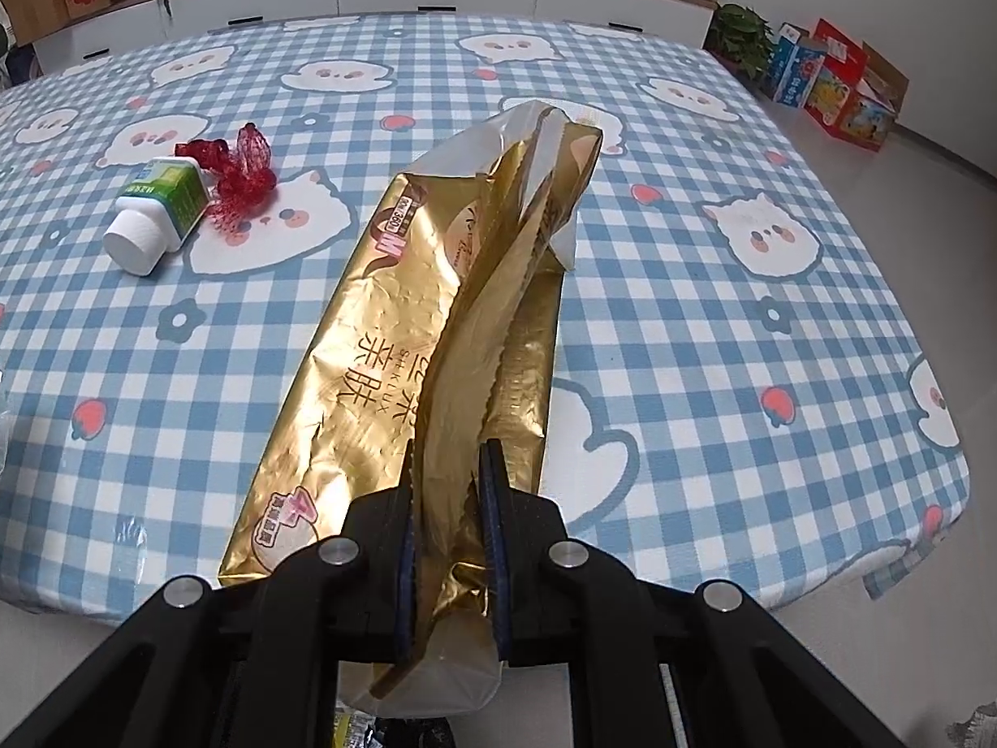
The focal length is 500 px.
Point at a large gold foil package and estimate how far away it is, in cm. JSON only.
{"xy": [497, 231], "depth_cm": 13.1}
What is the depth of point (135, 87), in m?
0.406
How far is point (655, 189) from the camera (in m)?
0.324
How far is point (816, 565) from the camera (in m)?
0.175
